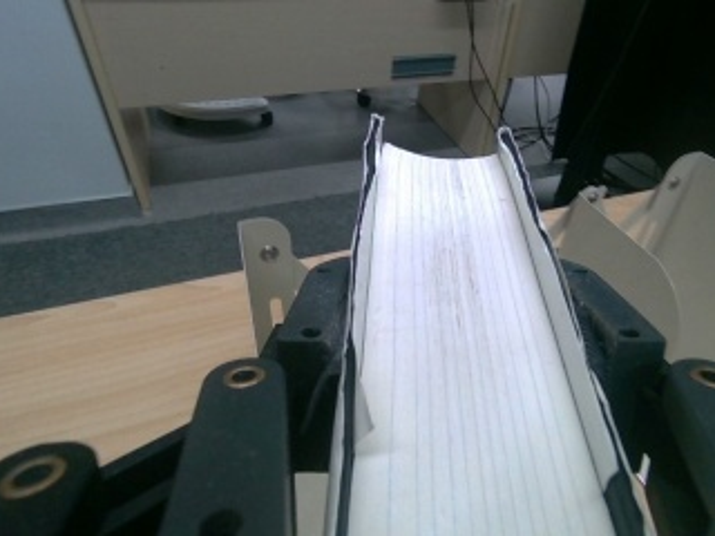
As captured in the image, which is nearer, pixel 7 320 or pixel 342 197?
pixel 7 320

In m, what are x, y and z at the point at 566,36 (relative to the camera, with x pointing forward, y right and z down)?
(1.600, 0.715, -0.792)

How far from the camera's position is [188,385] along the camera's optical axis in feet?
1.207

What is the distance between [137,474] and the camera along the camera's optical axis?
65 mm

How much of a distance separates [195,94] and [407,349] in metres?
1.437

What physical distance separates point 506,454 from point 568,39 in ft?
6.176

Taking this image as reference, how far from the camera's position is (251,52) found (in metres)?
1.332

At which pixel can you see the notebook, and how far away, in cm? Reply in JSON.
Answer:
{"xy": [459, 336], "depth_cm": 8.7}

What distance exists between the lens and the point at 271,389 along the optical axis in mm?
68

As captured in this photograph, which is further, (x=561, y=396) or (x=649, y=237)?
(x=649, y=237)

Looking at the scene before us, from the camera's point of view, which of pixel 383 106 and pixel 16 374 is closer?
pixel 16 374

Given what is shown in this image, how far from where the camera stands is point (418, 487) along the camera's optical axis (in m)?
0.068

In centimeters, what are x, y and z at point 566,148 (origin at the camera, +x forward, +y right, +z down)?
(154.4, 68.8, -39.4)

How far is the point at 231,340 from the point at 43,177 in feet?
4.180

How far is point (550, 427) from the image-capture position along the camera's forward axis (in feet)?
0.237

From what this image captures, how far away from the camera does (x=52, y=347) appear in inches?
15.38

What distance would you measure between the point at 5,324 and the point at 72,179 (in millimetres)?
1169

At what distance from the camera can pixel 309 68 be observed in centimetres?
140.8
